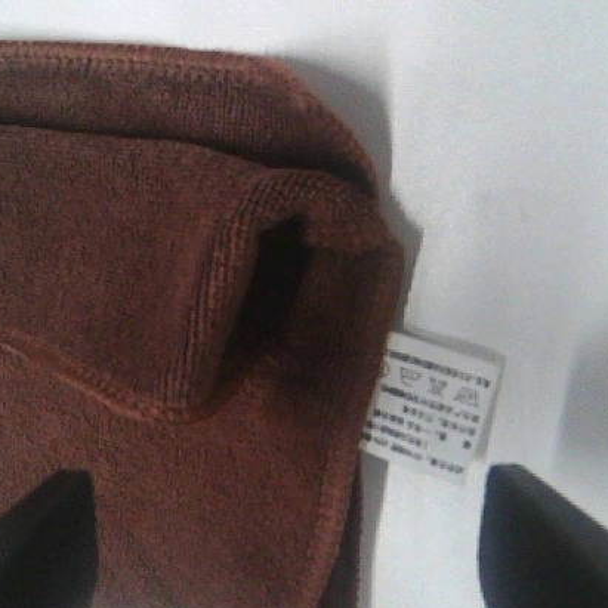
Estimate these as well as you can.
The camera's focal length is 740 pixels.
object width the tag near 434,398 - 2.2 centimeters
